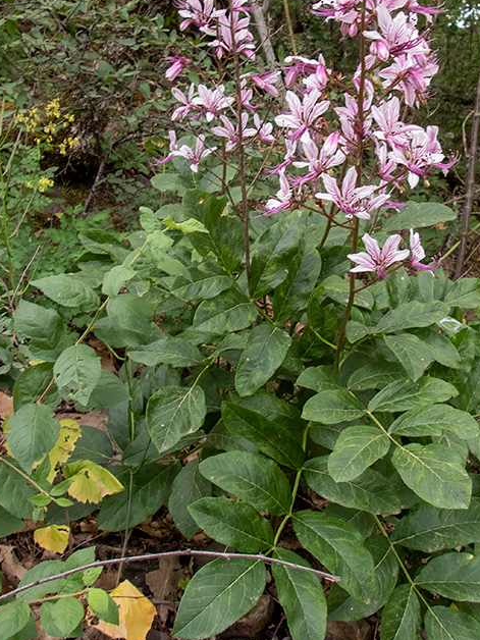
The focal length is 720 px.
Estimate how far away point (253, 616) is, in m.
0.57
